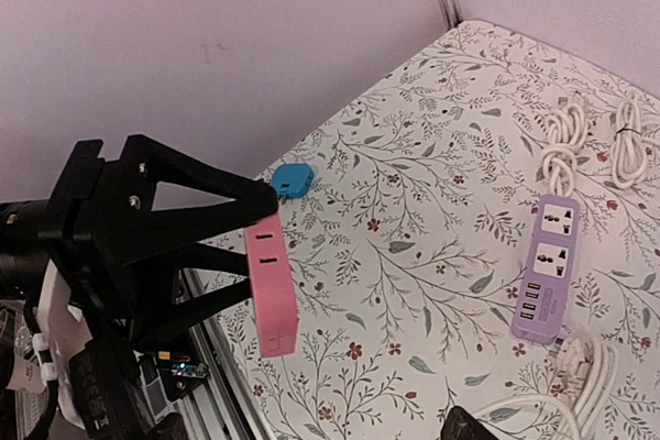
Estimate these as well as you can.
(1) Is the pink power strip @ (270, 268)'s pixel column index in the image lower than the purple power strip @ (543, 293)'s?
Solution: yes
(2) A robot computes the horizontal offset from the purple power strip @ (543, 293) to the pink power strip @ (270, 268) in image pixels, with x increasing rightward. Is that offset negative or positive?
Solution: negative
